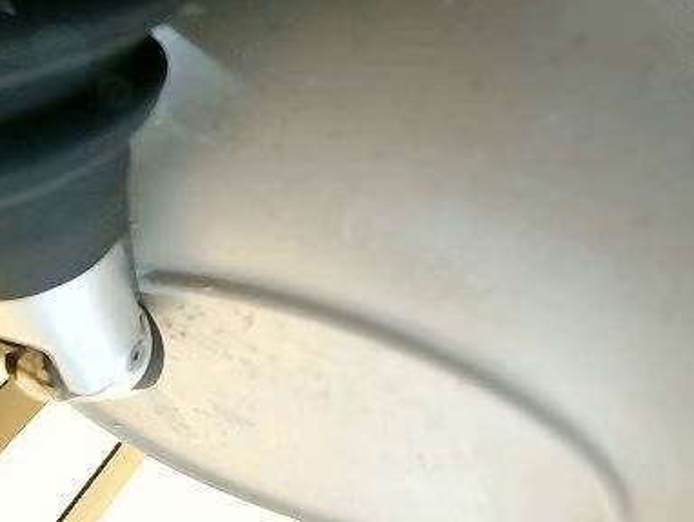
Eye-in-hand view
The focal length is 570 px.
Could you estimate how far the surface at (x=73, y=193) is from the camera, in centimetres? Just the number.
8.8
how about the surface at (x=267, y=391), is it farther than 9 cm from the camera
yep
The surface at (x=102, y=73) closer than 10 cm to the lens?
yep
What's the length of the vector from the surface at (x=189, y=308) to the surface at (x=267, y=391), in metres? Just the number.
0.040
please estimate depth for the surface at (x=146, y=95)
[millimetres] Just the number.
83
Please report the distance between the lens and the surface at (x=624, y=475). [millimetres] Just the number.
186
